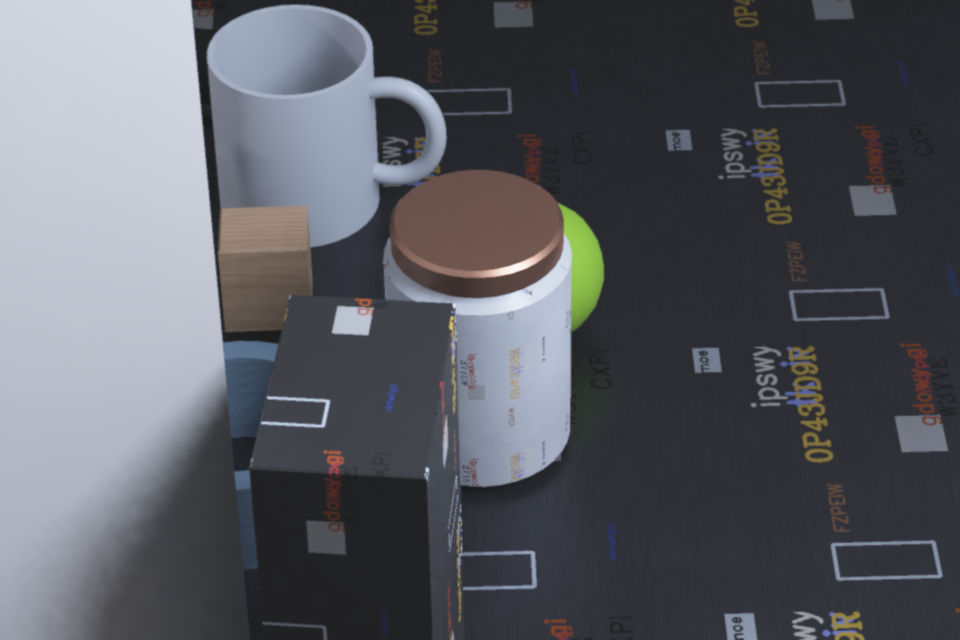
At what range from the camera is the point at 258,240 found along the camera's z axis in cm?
137.2

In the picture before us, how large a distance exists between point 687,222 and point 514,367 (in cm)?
22.8

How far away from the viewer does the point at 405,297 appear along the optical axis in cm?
125.2

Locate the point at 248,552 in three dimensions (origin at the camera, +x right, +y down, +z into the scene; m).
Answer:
(-0.101, 0.102, 1.266)

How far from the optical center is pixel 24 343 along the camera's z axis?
1.049 metres

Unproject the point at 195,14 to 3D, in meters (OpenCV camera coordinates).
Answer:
(-0.158, -0.170, 1.611)

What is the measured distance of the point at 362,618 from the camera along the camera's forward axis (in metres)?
1.094

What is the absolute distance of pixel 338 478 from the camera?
1.049 metres

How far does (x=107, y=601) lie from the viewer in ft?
3.771

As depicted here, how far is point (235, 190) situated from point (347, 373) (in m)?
0.369

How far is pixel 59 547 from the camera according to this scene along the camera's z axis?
1.116m

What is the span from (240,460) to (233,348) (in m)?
0.053

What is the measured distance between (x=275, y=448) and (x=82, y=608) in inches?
5.34

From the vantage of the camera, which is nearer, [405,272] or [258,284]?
[405,272]

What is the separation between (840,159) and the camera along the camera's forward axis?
1499 millimetres

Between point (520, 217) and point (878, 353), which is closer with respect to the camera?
point (520, 217)

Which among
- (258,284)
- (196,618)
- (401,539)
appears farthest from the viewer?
(258,284)
